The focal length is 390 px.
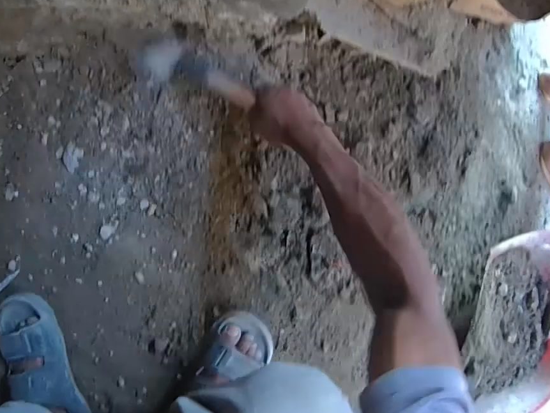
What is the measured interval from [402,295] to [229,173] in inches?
13.63

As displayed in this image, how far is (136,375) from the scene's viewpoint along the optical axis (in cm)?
55.9

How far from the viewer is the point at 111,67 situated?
1.791 ft

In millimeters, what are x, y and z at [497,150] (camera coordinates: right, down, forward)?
(506, -111, 768)

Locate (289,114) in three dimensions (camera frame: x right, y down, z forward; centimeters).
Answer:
(2.0, -11.3, 48.4)

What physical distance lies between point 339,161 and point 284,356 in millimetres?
362

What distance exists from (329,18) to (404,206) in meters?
0.347

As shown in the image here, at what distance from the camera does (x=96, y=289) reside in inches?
21.35

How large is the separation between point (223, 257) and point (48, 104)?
368 millimetres

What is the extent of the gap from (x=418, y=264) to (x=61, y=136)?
0.521 meters

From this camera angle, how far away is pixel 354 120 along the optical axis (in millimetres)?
637

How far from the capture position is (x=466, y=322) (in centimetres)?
76.4

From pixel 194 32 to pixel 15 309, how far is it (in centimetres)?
50.6

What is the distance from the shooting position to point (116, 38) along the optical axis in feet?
1.777

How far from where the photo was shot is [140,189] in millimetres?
563

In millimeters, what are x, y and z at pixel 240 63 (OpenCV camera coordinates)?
(-48, -224, 589)

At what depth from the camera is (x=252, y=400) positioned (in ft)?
0.761

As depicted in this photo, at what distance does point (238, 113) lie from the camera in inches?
23.58
